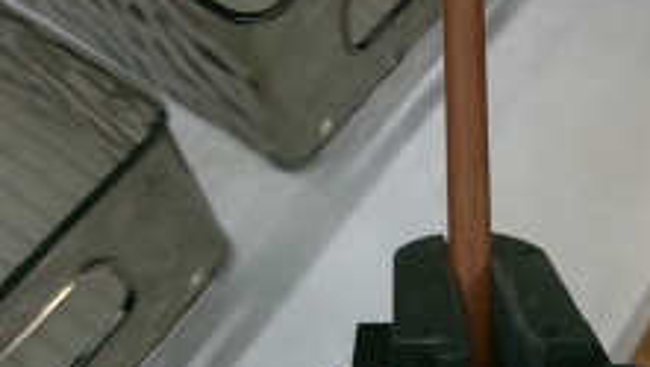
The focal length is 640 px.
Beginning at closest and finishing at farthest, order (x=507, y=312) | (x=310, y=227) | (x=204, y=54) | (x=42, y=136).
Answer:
1. (x=507, y=312)
2. (x=204, y=54)
3. (x=310, y=227)
4. (x=42, y=136)

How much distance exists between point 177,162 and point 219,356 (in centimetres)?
7.0

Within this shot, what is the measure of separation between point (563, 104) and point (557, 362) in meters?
0.187

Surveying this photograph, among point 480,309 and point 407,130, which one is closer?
point 480,309

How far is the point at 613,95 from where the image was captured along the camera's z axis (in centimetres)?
23.9

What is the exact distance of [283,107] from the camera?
8.06 inches

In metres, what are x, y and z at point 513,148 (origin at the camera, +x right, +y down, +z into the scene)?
(0.070, -0.013, 0.231)

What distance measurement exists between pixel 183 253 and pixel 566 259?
0.404 ft

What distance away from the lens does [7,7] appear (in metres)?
0.184

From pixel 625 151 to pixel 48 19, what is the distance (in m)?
0.237

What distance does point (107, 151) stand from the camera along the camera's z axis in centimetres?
23.3

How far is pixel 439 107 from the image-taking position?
24.4cm

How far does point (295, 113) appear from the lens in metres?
0.211

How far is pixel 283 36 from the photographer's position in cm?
18.0

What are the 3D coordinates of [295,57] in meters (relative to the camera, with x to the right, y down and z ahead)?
(-0.008, -0.036, 0.191)

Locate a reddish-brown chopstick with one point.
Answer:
[466,68]

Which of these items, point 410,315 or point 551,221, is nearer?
point 410,315

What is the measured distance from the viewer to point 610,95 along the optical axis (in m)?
0.239
